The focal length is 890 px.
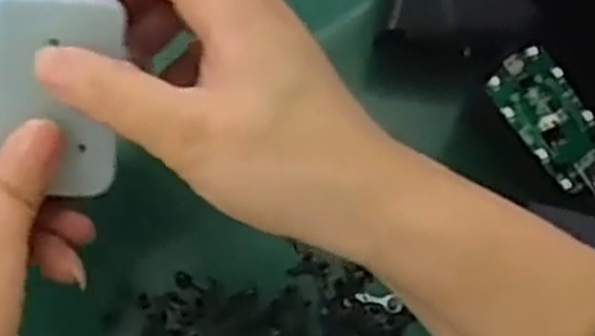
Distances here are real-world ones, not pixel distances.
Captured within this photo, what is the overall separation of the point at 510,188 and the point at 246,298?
0.404 ft

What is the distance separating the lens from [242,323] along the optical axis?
35.2 centimetres

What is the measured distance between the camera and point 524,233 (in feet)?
0.885

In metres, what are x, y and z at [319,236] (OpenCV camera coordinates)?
(0.006, 0.020, 0.259)

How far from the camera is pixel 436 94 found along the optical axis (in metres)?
0.402

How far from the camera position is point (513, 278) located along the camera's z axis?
26.3 cm

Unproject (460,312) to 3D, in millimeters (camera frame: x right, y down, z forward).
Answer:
(46, 41, 263)

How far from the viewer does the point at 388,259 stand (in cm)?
25.9

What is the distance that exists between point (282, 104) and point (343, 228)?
0.040 m

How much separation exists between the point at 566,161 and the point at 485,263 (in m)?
0.134

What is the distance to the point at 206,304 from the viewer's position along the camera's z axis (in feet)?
1.158

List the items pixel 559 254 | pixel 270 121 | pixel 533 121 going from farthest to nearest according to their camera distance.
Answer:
pixel 533 121 → pixel 559 254 → pixel 270 121

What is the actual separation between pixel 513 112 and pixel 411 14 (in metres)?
0.058

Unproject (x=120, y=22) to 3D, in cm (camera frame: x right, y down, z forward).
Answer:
(-5.5, -4.5, 27.1)

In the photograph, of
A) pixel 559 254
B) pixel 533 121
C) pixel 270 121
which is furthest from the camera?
pixel 533 121

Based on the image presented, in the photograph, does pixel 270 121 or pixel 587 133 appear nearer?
pixel 270 121

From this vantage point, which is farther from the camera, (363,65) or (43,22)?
(363,65)

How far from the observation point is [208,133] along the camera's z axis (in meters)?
0.251

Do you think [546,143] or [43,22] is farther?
[546,143]

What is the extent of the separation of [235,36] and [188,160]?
38mm

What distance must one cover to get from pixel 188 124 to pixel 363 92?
0.170 metres

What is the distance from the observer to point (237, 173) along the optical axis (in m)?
0.254

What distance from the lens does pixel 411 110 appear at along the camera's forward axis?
1.330 ft
